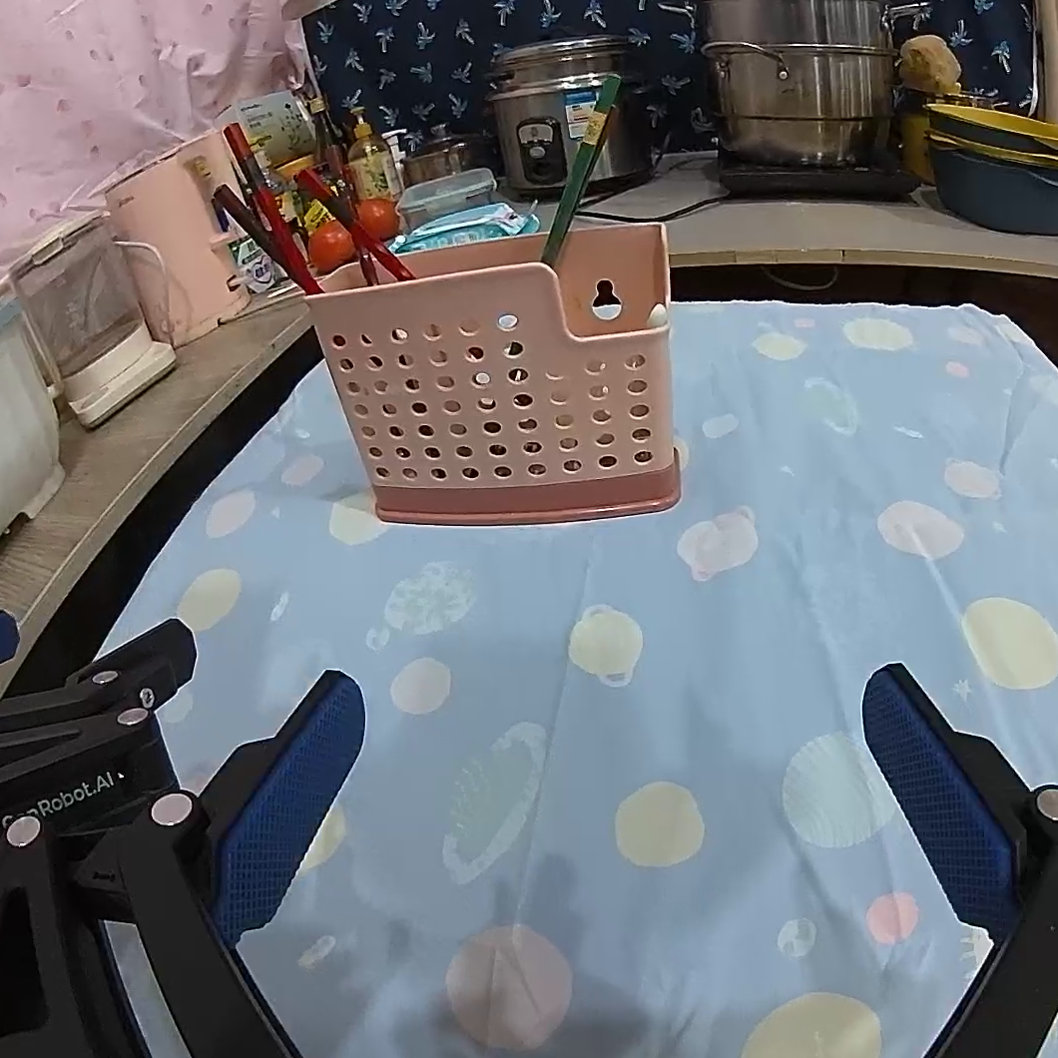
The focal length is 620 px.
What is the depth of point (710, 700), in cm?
24.9
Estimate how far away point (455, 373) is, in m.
0.297
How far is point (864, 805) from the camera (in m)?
0.202
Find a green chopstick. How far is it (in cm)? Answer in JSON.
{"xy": [591, 142], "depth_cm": 26.2}
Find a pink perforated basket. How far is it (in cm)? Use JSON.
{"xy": [502, 389], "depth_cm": 30.1}
